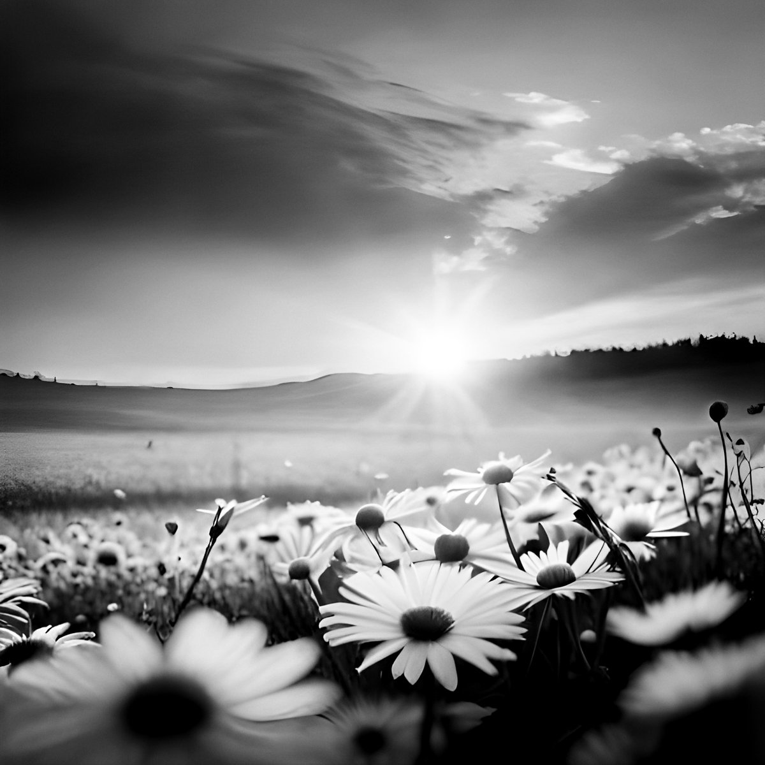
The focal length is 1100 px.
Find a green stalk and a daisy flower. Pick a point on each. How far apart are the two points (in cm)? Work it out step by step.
Green stalk: pixel (508, 532), depth: about 34.2 cm
Daisy flower: pixel (424, 619), depth: about 28.4 cm
Gap in the image plane: about 3.2 cm
Depth gap = 34.2 - 28.4 = 5.8 cm
Distance = sqrt(gap in the image plane^2 + depth gap^2) = sqrt(3.2^2 + 5.8^2) = 6.6 cm
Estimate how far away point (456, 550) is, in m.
0.342
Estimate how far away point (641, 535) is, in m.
0.378
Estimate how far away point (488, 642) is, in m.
0.268
